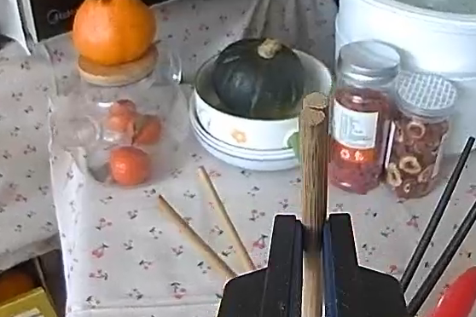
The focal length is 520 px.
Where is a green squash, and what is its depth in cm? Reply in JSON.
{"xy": [255, 73], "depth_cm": 53.8}
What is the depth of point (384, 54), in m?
0.491
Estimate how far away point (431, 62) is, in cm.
51.0
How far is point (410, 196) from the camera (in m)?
0.536
